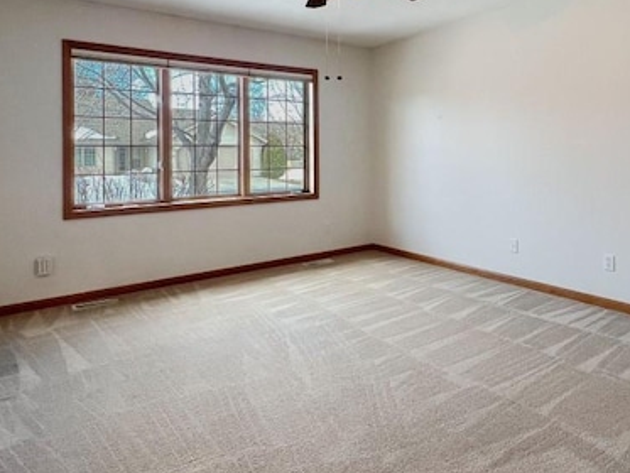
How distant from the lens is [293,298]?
4.16m

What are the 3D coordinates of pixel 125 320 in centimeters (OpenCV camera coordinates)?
(-137, 61, 380)

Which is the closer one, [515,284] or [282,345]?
[282,345]

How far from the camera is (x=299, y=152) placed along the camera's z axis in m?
5.52

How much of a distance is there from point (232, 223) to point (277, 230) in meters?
0.53

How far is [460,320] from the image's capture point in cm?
344

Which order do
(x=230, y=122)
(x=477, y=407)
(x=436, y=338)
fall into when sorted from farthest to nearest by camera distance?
1. (x=230, y=122)
2. (x=436, y=338)
3. (x=477, y=407)

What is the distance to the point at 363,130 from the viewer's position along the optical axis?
583 centimetres

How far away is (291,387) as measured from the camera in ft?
8.55

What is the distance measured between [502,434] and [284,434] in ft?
3.12

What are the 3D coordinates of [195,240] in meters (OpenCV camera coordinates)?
(-1.13, 0.02, 4.84)

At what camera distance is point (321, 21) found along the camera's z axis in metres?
4.59

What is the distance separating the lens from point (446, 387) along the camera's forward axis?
8.13ft

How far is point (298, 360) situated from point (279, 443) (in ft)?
2.73

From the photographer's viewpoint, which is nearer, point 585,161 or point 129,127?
point 585,161

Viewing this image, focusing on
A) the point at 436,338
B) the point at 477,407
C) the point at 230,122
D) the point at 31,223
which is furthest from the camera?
the point at 230,122

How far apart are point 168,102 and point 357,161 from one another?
7.41 feet

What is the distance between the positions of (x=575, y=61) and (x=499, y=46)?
0.80m

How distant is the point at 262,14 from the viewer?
14.4 feet

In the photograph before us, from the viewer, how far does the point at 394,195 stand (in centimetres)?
564

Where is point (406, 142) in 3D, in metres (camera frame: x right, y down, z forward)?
(1.07, -1.09, 5.37)

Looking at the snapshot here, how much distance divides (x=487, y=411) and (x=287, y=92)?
13.6 feet

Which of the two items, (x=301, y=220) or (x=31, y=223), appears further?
(x=301, y=220)
